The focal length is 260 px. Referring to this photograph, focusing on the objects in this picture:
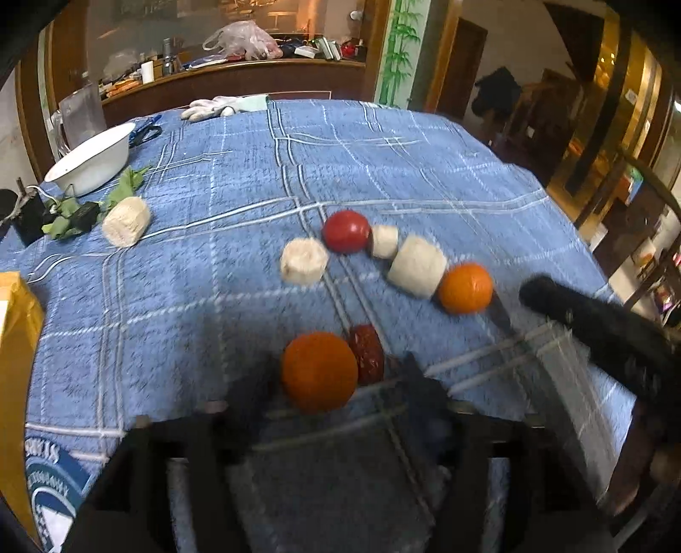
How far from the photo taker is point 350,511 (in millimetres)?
80

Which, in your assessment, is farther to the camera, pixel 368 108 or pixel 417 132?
pixel 368 108

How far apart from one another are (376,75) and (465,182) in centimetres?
63.5

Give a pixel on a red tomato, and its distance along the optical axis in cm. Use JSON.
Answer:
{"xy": [346, 231], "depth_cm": 15.6}

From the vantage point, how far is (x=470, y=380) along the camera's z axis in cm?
12.3

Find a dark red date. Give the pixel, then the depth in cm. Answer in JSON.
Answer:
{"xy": [367, 354], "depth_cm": 11.2}

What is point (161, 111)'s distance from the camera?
1.651 ft

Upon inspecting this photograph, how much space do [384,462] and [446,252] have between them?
0.480 feet

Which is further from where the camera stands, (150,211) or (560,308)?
(150,211)

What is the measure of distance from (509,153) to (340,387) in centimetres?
309.6

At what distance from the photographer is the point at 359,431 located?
104 mm

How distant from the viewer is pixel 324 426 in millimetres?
104

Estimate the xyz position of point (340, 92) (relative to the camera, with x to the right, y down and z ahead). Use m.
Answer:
(0.008, -0.596, 0.642)

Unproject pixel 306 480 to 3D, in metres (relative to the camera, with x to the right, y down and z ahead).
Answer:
(-0.013, 0.081, 0.088)

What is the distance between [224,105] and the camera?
31.9 cm

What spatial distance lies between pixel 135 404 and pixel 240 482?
0.065 metres

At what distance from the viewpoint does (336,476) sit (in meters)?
0.090

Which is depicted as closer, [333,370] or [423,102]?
[333,370]

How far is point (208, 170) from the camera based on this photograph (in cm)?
21.7
